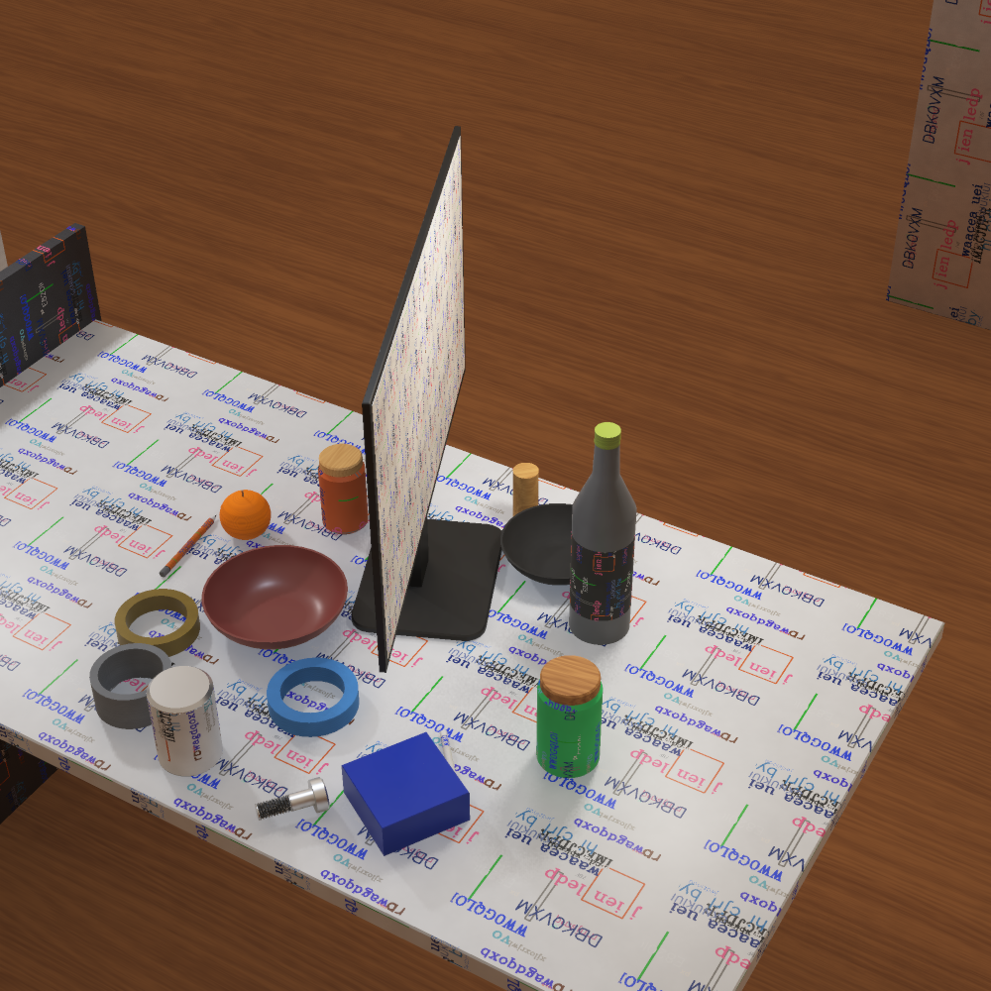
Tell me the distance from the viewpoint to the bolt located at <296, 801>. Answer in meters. 1.92 m.
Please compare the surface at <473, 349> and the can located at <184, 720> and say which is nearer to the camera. The can located at <184, 720>.
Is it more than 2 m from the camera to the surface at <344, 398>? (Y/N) Y.
